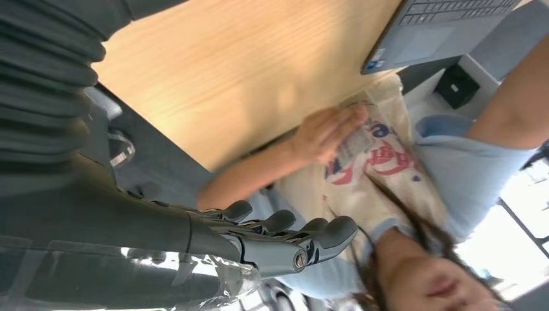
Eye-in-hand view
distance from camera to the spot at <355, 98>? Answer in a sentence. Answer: Looking through the camera, the spot at <355, 98> is about 0.610 metres away.
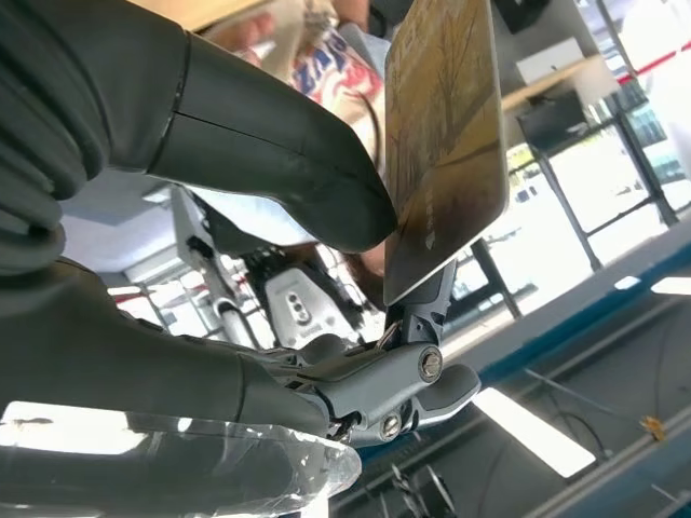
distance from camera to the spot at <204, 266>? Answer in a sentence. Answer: Looking through the camera, the spot at <204, 266> is about 1.907 metres away.
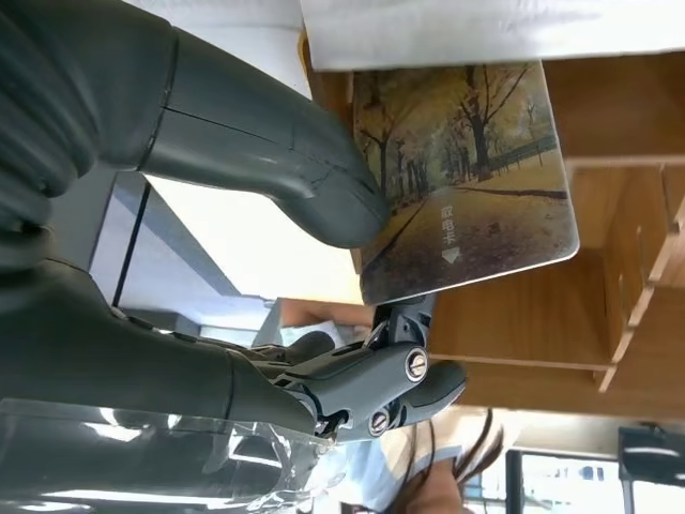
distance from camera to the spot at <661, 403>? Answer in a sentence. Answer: Looking through the camera, the spot at <661, 403> is about 0.213 metres away.
